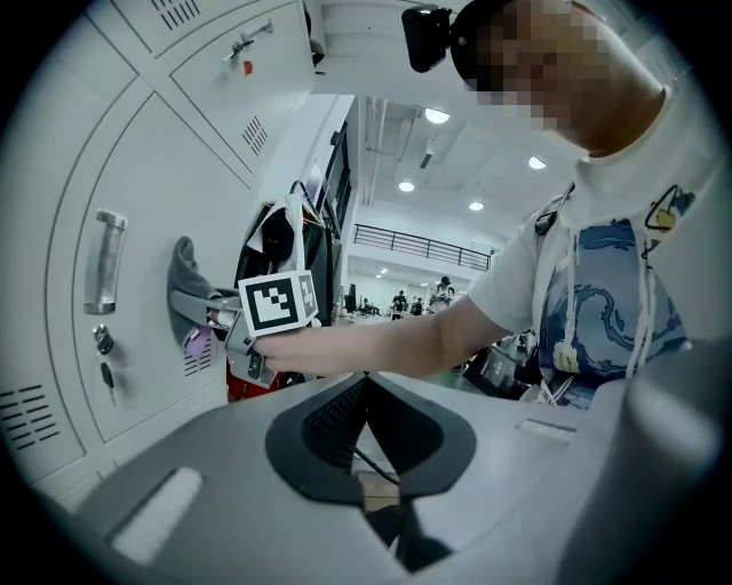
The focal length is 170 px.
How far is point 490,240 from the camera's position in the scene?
616.5cm

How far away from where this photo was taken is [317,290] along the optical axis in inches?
45.38

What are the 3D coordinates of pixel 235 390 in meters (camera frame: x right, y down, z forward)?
(-0.608, 0.467, 0.613)

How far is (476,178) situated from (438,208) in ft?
6.380

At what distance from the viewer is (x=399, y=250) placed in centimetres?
611.8

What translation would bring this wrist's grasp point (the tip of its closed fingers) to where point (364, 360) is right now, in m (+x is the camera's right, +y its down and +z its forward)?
(-0.012, 0.043, 0.112)

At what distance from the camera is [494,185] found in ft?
13.403

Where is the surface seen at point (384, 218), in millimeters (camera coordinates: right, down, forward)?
(653, -2592, 6051)

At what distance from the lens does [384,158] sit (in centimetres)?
434.2

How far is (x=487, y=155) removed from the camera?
324.4cm

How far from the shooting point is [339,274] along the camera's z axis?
1595mm

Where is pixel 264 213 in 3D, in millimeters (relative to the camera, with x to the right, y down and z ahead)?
(-651, -486, 954)

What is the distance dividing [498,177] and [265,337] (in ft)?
20.416

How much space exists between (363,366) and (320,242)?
1100 millimetres

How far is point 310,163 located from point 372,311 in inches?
196.19

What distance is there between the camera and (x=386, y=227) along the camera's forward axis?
6.069 m

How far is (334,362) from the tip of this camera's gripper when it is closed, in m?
0.129

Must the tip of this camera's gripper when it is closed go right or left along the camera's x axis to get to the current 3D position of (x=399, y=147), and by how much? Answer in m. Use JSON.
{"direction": "right", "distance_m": 0.876}

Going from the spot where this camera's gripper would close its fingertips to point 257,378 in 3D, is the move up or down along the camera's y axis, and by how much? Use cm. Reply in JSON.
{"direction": "down", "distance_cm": 6.8}

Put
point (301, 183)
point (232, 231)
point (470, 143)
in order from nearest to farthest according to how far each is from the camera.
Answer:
1. point (232, 231)
2. point (301, 183)
3. point (470, 143)

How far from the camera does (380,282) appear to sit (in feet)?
20.957

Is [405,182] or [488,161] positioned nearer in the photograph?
[488,161]

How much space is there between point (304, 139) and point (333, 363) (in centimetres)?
183.7

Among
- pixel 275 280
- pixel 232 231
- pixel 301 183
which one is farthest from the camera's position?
pixel 301 183

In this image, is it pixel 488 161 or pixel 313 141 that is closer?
pixel 313 141

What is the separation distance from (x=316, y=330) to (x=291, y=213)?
2.706 feet

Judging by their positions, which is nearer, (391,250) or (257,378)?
(257,378)
